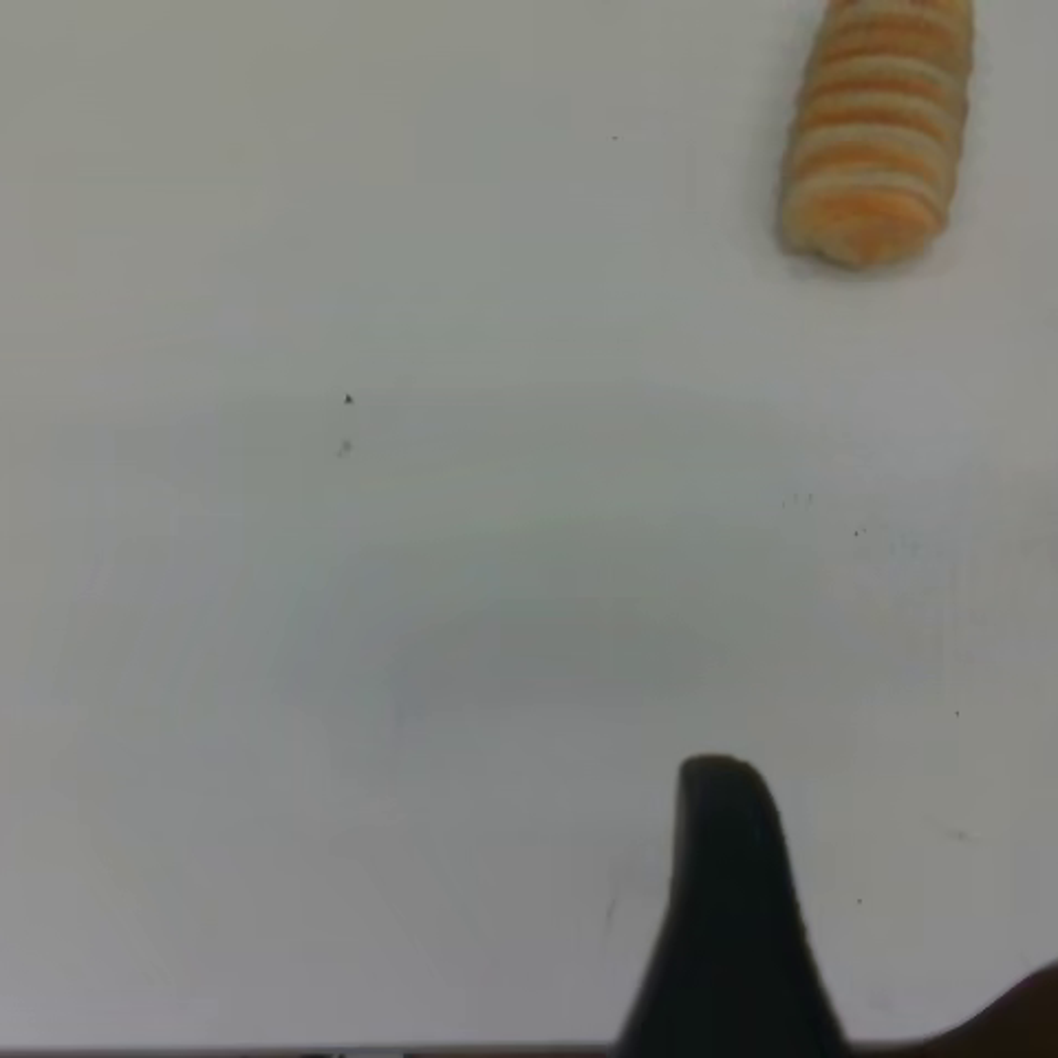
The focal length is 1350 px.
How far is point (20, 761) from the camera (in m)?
0.445
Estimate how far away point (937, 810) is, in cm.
42.8
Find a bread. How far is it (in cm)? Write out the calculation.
Position in the image: (876, 131)
Opposite edges: (794, 115), (961, 143)
Apparent size = sqrt((961 - 794)^2 + (143 - 115)^2) = 169 px
True size: about 6.4 cm
Distance from the camera = focal length * true size / apparent size = 1350 * 6.4 / 169 = 51.1 cm
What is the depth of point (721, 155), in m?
0.555
